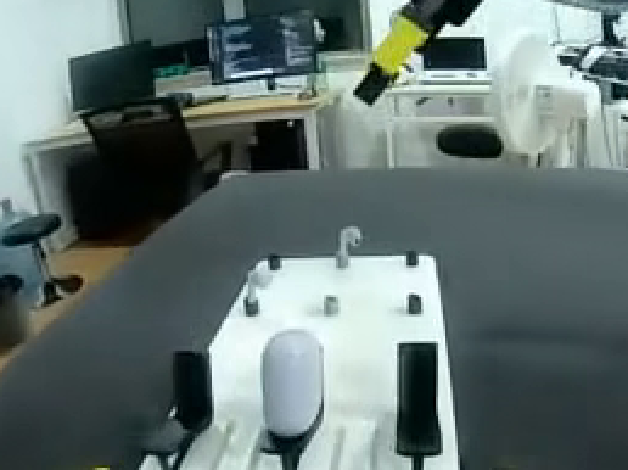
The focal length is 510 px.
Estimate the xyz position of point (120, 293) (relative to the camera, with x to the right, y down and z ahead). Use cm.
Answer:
(-18.2, 5.3, 45.8)

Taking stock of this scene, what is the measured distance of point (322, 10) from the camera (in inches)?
114.33

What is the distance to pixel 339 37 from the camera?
115.72 inches

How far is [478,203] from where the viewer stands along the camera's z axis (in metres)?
0.601

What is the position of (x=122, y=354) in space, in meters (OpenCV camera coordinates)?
(-0.142, 0.087, 0.355)

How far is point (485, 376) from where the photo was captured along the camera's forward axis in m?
0.288

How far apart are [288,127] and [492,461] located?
92.33 inches

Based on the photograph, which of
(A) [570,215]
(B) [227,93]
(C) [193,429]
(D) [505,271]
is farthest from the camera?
(B) [227,93]

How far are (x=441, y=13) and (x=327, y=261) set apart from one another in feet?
0.770

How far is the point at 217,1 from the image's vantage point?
9.865 feet

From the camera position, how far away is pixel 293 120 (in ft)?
8.076

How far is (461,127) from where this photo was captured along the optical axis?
219.0 cm

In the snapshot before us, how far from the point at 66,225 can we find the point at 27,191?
1.333ft

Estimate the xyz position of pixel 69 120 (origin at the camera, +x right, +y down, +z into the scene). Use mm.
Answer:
(-1523, -753, 2917)

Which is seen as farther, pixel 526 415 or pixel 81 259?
pixel 81 259

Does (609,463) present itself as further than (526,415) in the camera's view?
No

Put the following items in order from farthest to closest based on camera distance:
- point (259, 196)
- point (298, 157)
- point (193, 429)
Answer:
1. point (298, 157)
2. point (259, 196)
3. point (193, 429)

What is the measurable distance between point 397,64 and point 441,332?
189mm

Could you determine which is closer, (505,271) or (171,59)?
(505,271)

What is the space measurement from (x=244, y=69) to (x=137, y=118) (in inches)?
33.05

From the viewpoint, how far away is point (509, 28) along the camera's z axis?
2.630 metres

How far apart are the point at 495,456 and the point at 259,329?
0.189m

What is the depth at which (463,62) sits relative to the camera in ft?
8.279
